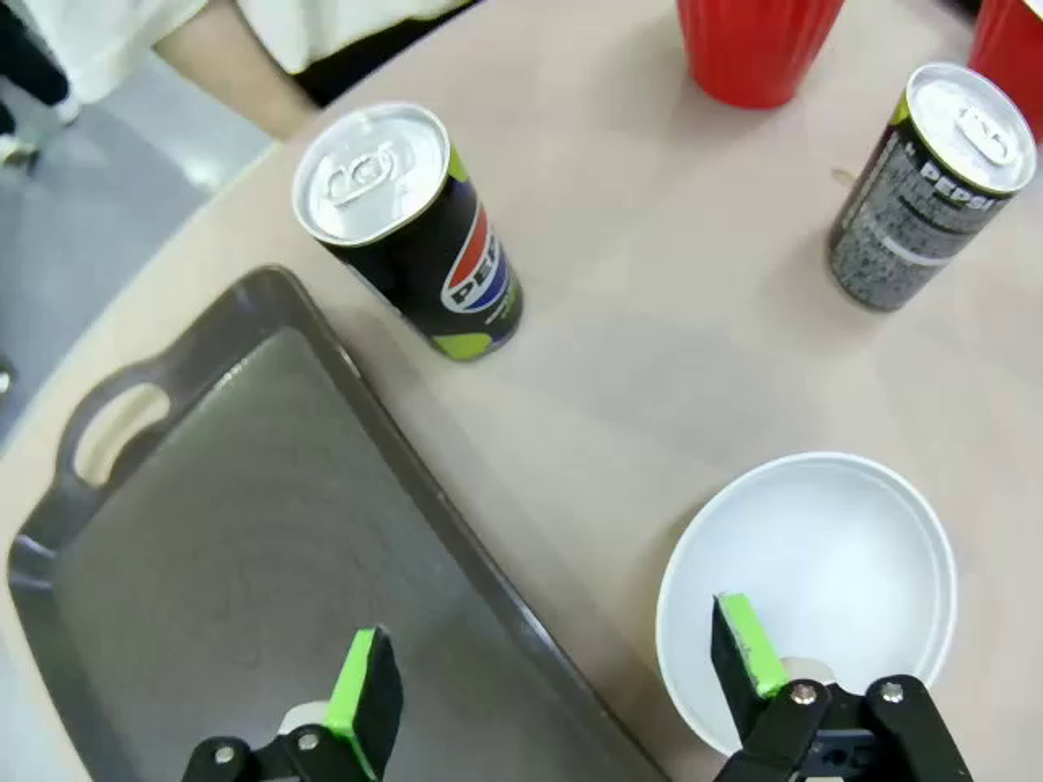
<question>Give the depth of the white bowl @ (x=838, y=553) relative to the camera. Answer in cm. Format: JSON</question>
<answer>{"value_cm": 22.5}</answer>
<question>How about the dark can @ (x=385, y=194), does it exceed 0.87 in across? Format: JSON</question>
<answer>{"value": true}</answer>
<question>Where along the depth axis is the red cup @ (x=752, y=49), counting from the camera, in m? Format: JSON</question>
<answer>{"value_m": 0.222}</answer>
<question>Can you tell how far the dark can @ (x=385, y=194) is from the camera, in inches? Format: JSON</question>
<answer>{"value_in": 6.2}</answer>
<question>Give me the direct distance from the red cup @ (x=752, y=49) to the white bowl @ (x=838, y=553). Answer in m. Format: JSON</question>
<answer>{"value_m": 0.230}</answer>
